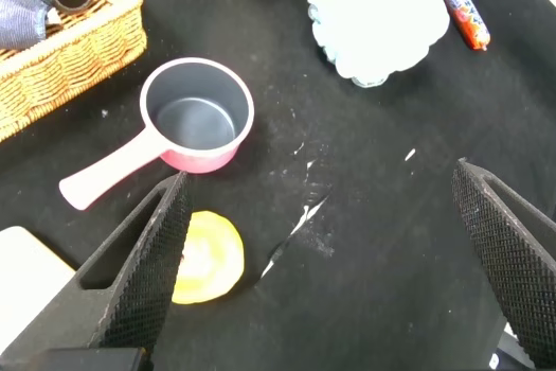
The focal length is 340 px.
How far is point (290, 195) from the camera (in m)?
0.335
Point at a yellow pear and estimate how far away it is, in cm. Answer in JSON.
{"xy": [211, 258], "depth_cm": 24.0}
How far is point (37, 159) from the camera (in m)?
0.273
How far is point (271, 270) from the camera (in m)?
0.306
